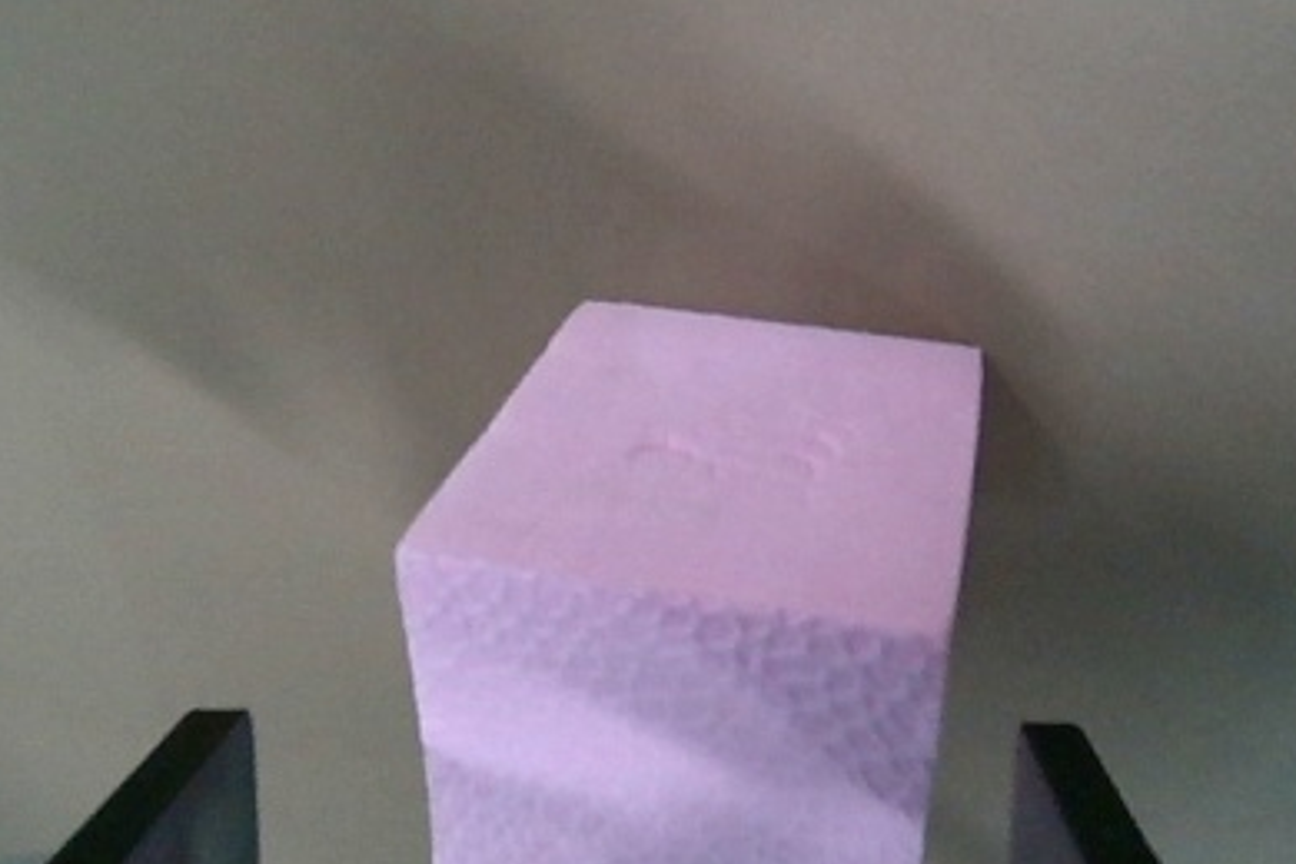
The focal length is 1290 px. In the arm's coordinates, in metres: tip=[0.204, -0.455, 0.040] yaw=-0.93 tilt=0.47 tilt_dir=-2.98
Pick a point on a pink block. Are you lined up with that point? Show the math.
Pink block: at (696, 649)
Going straight down, the gripper lands at: (637, 783)
Gap right in the image ≈ 0.012 m
Gap up in the image ≈ 0.038 m
Image right, in the arm's axes = (cos(yaw), sin(yaw)) = (cos(-0.93), sin(-0.93)) = (0.598, -0.802)
Image up, in the arm's axes = (-sin(yaw), cos(yaw)) = (0.802, 0.598)
Move = gap right · image right + gap up · image up = 0.012 · (0.598, -0.802) + 0.038 · (0.802, 0.598) = (0.038, 0.013) m
Goal = tip + move = (0.204, -0.455) + (0.038, 0.013) = (0.242, -0.442) m
Length of the move = √(0.038² + 0.013²) = 0.040 m
Lined up (within 0.02 m)? 0.040 ≥ 0.02, so no
